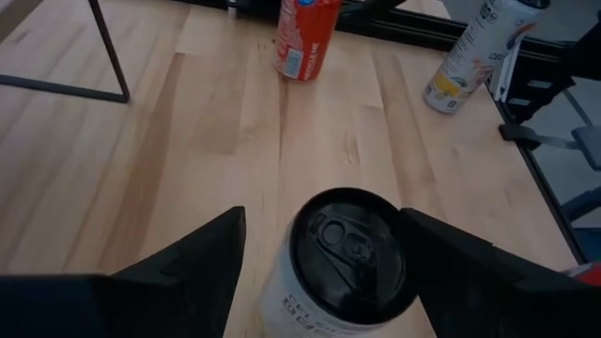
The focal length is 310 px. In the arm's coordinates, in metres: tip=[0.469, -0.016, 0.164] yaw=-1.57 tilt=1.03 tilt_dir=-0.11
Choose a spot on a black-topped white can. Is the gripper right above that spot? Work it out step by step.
Black-topped white can: at (347, 258)
Where the gripper would land: (322, 241)
Offset right in the picture ≈ 0.010 m
Offset up in the picture ≈ -0.006 m
Picture right, in the arm's axes = (cos(yaw), sin(yaw)) = (cos(-1.57), sin(-1.57)) = (0.001, -1.000)
Picture up, in the arm's axes = (-sin(yaw), cos(yaw)) = (1.000, 0.001)
Move = offset right × picture right + offset up × picture up = 0.010 × (0.001, -1.000) + (-0.006) × (1.000, 0.001) = (-0.006, -0.010) m
New position = tip + move = (0.469, -0.016) + (-0.006, -0.010) = (0.463, -0.026) m
Distance to move = √((-0.006)² + (-0.010)²) = 0.012 m
Lined up (within 0.02 m)? 0.012 < 0.02, so yes
